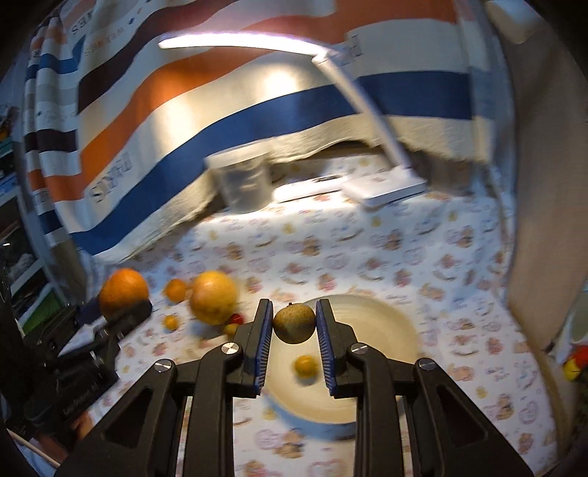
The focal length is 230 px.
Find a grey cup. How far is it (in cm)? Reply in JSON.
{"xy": [244, 180], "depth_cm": 33.6}
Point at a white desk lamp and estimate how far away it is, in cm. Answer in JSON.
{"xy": [386, 187], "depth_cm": 30.3}
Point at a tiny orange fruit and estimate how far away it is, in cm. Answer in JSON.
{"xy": [170, 322], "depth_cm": 33.7}
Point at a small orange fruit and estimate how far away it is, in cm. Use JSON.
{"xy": [305, 366], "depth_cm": 23.3}
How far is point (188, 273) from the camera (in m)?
0.428
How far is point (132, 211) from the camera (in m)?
0.335
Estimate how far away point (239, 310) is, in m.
0.375
